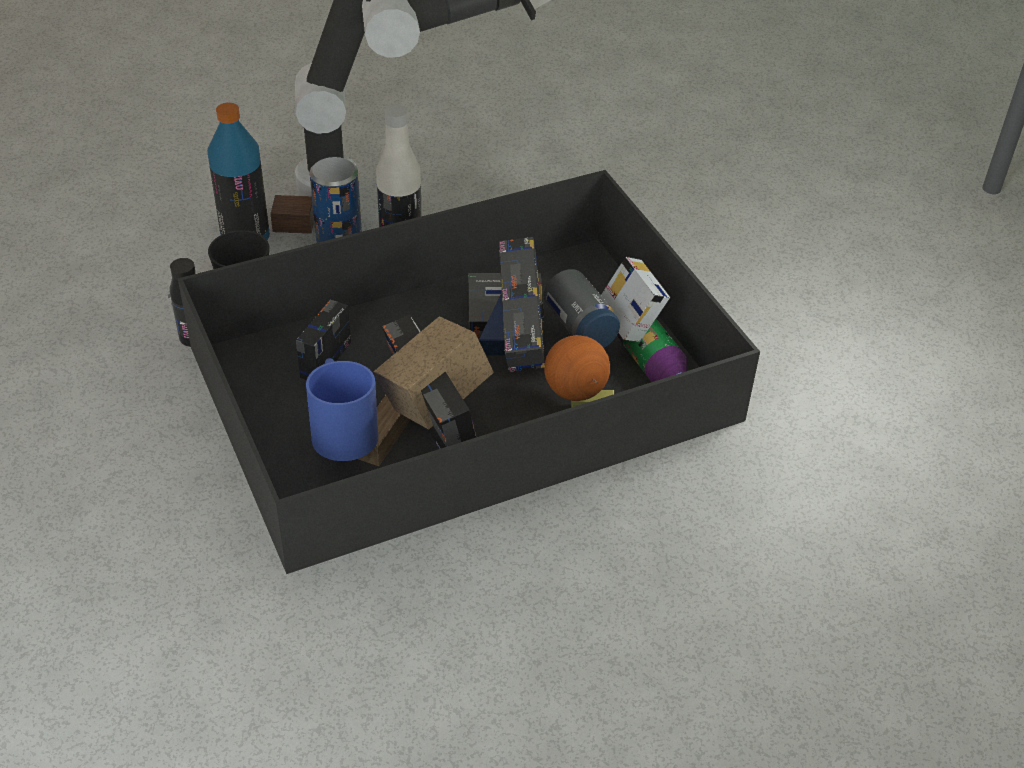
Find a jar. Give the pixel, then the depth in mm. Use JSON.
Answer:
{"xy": [581, 307], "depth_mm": 1681}

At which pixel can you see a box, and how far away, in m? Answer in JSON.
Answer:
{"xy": [521, 305], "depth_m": 1.651}

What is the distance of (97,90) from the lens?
7.162 ft

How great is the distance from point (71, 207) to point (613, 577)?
3.288ft

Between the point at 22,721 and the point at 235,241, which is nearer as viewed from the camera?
the point at 22,721

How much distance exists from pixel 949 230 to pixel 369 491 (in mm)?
1010

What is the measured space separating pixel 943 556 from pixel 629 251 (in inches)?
23.31

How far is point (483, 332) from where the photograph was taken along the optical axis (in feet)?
5.535

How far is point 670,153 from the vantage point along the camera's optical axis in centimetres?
209.9

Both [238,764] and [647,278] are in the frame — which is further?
[647,278]

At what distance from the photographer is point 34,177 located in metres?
2.011

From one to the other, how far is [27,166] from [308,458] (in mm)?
762

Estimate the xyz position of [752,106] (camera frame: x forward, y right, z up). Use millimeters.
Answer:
(2201, 394, 455)

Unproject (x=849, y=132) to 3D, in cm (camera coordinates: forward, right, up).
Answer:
(215.4, 54.1, 40.3)

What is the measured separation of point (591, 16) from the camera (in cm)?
239.5

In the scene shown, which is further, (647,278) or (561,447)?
(647,278)

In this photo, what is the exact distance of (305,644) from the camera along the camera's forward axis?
143.3 cm

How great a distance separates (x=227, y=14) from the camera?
7.763 ft

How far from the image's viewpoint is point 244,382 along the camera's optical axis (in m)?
1.708
